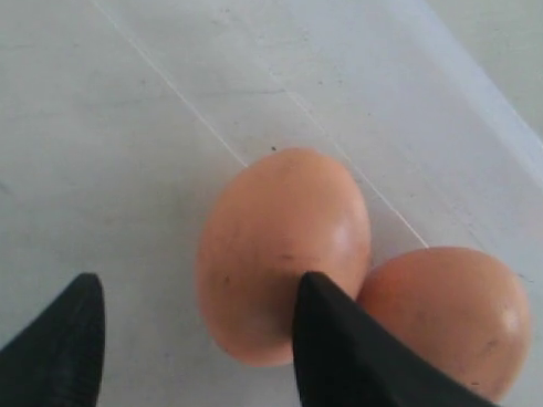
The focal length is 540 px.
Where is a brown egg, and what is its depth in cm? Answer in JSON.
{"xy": [290, 218], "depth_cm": 12.6}
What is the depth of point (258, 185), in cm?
13.3
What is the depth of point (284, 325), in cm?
12.7
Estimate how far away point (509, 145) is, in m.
0.168
